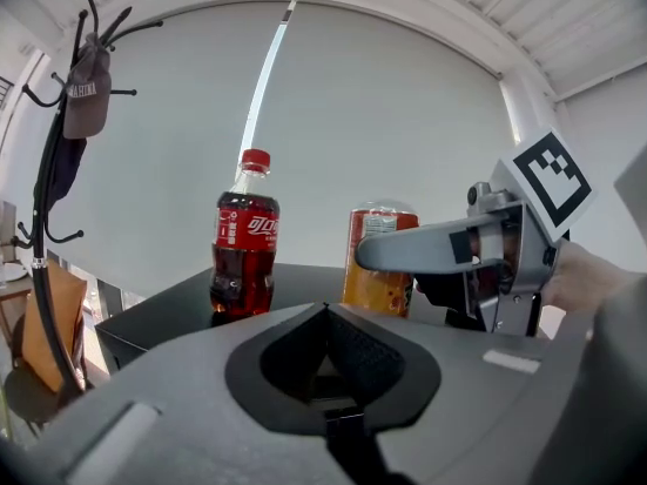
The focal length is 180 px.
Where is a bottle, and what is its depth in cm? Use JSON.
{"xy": [244, 249], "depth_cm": 13.7}
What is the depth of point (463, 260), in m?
0.090
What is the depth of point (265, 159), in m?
0.167
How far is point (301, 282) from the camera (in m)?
0.300
